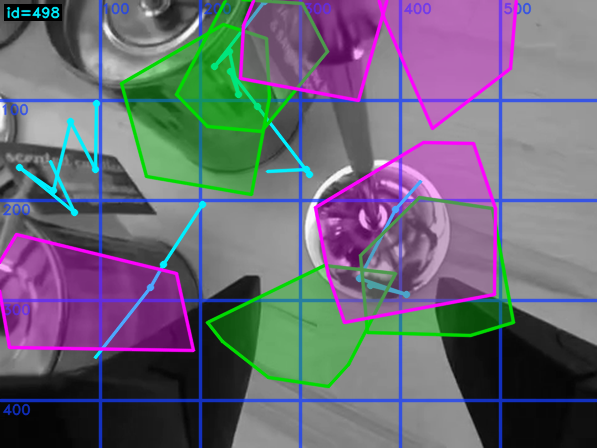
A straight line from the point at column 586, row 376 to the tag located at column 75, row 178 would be 0.157m long.
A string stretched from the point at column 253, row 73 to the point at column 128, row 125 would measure 0.116m.
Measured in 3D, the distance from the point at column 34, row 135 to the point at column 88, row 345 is 0.174m.
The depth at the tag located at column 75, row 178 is 0.148m.
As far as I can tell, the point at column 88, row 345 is 0.125m from the camera.
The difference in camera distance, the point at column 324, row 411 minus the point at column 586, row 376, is 0.125m.
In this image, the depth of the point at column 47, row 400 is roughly 0.035m.
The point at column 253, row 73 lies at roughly 0.144m from the camera.
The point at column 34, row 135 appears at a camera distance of 0.242m.
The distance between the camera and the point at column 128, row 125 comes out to 0.229m.
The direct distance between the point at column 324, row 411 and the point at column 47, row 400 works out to 0.165m.
